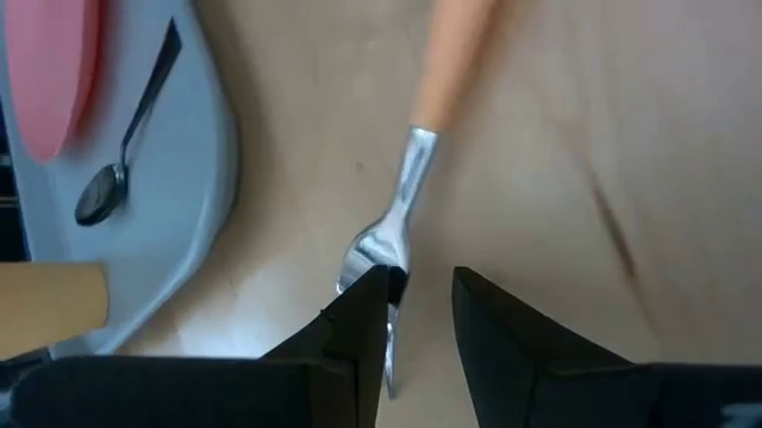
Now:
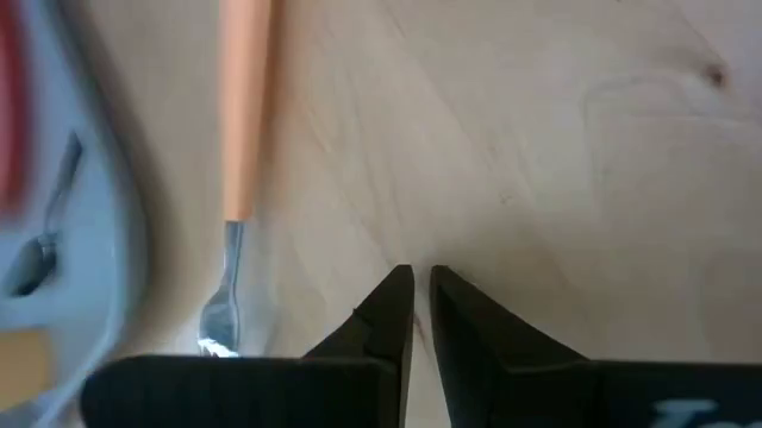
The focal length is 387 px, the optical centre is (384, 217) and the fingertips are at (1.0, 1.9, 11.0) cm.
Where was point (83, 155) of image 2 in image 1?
[181, 53]
